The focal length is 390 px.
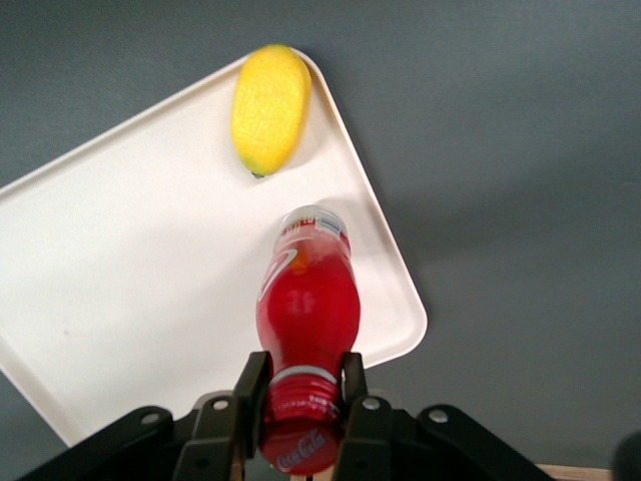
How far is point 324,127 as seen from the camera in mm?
280

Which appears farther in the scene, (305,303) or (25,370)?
(25,370)

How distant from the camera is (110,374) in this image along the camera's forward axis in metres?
0.35

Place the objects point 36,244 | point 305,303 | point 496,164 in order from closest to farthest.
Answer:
point 305,303
point 496,164
point 36,244

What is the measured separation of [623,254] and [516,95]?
157mm

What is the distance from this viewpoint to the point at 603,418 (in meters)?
0.35

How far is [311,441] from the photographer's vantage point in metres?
0.12

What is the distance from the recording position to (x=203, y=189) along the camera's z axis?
0.971ft

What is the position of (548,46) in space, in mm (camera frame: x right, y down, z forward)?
(152, -133, 261)

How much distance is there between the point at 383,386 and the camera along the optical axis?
13.73 inches

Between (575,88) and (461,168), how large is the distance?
0.306 ft

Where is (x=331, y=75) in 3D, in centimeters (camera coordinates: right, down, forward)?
(0.4, -11.6, 27.0)

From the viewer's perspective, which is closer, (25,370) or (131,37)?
(131,37)

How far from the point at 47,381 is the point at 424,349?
0.35 metres

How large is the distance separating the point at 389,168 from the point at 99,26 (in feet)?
0.74

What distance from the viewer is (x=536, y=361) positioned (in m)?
0.34

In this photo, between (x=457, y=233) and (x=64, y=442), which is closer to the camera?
(x=457, y=233)

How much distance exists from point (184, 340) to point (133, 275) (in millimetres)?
71

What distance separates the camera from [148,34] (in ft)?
0.87

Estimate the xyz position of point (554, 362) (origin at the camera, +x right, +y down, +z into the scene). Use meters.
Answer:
(0.202, 0.107, 0.337)

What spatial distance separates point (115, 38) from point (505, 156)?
11.44 inches

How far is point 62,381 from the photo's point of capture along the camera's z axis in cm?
35.4

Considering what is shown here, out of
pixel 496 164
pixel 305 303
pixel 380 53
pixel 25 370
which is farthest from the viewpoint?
pixel 25 370
